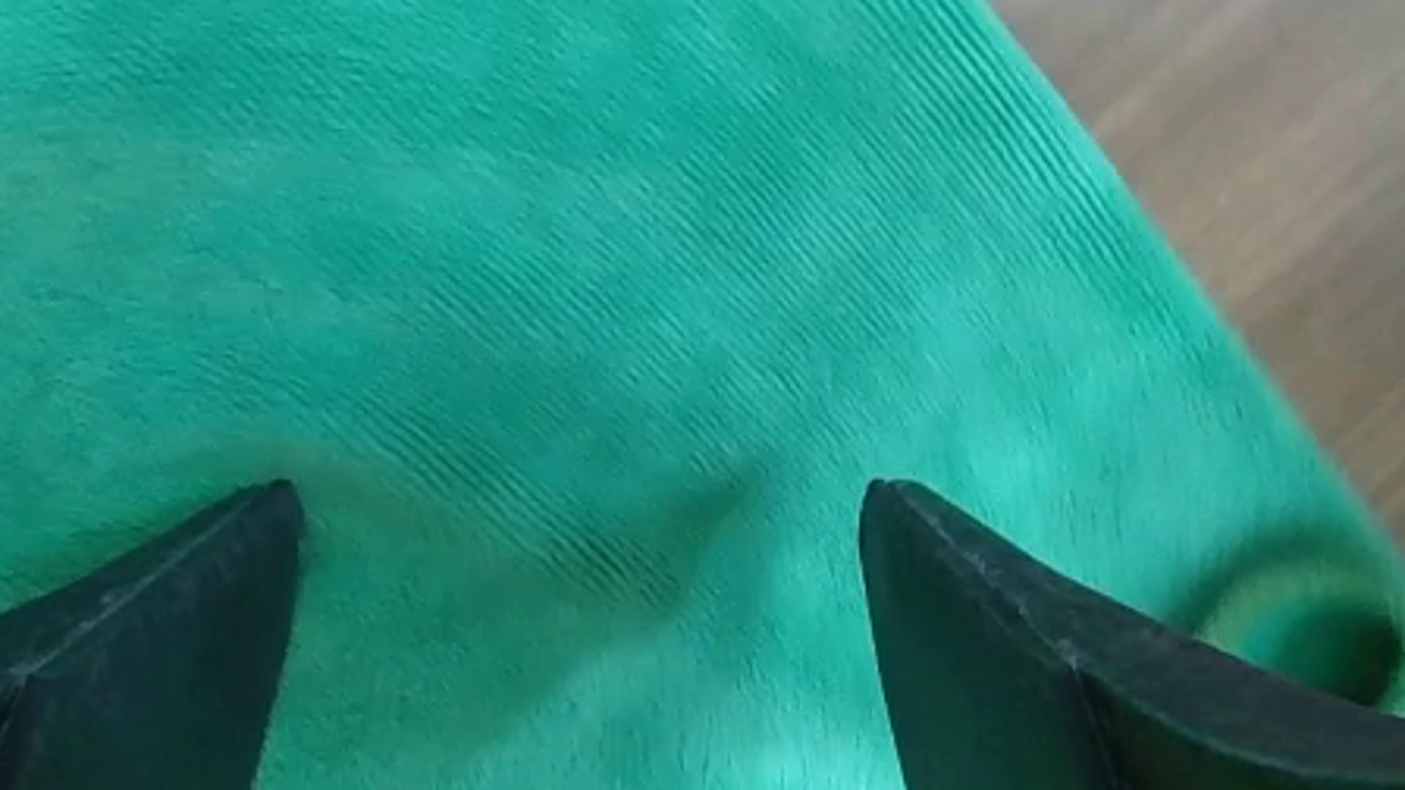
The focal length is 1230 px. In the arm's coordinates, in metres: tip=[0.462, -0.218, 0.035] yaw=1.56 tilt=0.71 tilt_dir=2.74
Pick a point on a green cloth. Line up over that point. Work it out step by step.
Green cloth: at (352, 51)
Where the gripper would land: (554, 477)
Error right in the picture ≈ -0.023 m
Error up in the picture ≈ 0.053 m
Picture right, in the arm's axes = (cos(yaw), sin(yaw)) = (cos(1.56), sin(1.56)) = (0.011, 1.000)
Picture up, in the arm's axes = (-sin(yaw), cos(yaw)) = (-1.000, 0.011)
Move = error right × picture right + error up × picture up = -0.023 × (0.011, 1.000) + 0.053 × (-1.000, 0.011) = (-0.053, -0.022) m
Target = tip + move = (0.462, -0.218) + (-0.053, -0.022) = (0.409, -0.240) m
Length of the move = √((-0.053)² + (-0.022)²) = 0.057 m
Lined up before the move (within 0.02 m)? 0.057 ≥ 0.02, so no
